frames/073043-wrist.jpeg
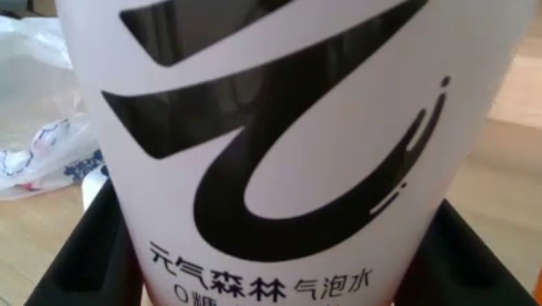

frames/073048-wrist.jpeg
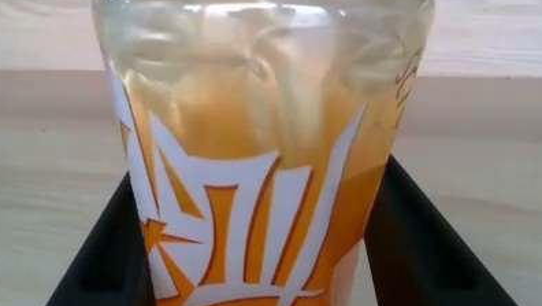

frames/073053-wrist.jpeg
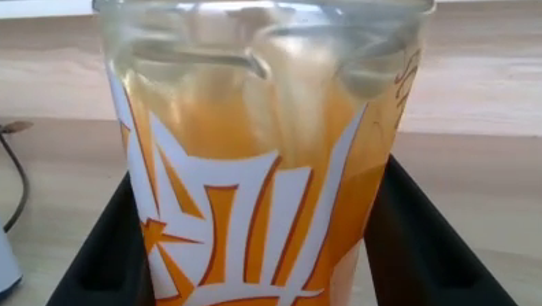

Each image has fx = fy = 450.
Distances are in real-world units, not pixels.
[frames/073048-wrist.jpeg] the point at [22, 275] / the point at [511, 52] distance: 46.7 centimetres
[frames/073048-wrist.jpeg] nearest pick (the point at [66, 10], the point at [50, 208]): the point at [50, 208]
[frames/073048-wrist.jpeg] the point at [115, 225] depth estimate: 9.2 centimetres
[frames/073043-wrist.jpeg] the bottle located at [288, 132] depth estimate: 5.9 centimetres
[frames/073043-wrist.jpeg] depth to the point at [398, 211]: 7.3 centimetres
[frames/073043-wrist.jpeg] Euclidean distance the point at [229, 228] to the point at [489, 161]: 45.5 centimetres
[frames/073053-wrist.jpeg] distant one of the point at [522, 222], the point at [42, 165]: the point at [42, 165]
